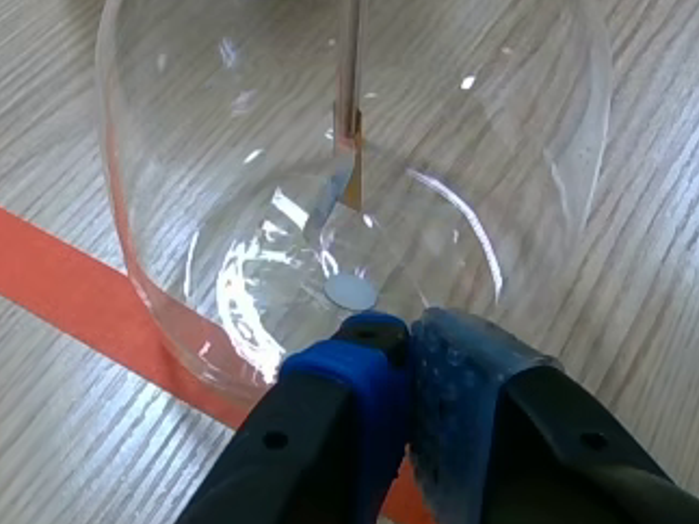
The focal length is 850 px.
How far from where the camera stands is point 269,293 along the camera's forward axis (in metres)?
0.19

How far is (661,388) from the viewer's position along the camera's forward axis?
0.18 m

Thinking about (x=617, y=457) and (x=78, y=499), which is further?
(x=78, y=499)

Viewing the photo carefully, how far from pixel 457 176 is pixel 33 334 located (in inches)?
4.38

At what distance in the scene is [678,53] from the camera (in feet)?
0.81

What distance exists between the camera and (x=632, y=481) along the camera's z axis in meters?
0.08

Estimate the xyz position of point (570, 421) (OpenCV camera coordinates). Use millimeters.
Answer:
(24, 17, 91)

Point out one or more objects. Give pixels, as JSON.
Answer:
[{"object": "flask", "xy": [358, 126]}]

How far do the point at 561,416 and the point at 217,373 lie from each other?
0.341 feet

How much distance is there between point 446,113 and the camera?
0.771 ft

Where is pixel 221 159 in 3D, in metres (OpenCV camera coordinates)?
(-0.033, -0.026, 0.222)

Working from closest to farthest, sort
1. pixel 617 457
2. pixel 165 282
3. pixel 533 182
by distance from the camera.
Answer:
pixel 617 457 < pixel 165 282 < pixel 533 182

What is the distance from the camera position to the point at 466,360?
10.6 cm

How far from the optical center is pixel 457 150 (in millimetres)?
228

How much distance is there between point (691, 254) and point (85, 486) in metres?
0.15

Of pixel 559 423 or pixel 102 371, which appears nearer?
pixel 559 423

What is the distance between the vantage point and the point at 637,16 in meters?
0.26

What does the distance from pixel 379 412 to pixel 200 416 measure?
7.8 cm
